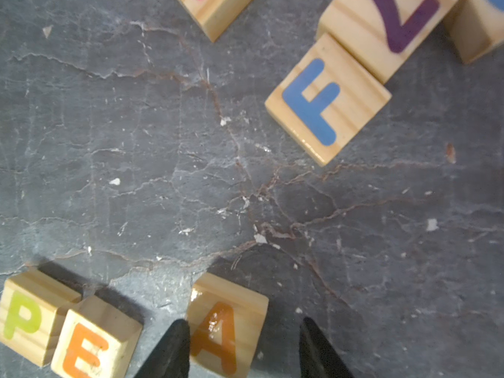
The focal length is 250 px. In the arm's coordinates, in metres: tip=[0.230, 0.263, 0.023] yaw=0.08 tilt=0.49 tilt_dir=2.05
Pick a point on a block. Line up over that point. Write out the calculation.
Block: at (226, 328)
Where the gripper would land: (247, 339)
Error right in the picture ≈ -0.008 m
Error up in the picture ≈ 0.004 m
Picture right, in the arm's axes = (cos(yaw), sin(yaw)) = (cos(0.08), sin(0.08)) = (0.997, 0.080)
Picture up, in the arm's axes = (-sin(yaw), cos(yaw)) = (-0.080, 0.997)
Move = error right × picture right + error up × picture up = -0.008 × (0.997, 0.080) + 0.004 × (-0.080, 0.997) = (-0.008, 0.003) m
New position = tip + move = (0.230, 0.263) + (-0.008, 0.003) = (0.222, 0.266) m
Distance to move = √((-0.008)² + 0.003²) = 0.009 m
Lined up before moving (within 0.02 m)? 0.009 < 0.02, so yes
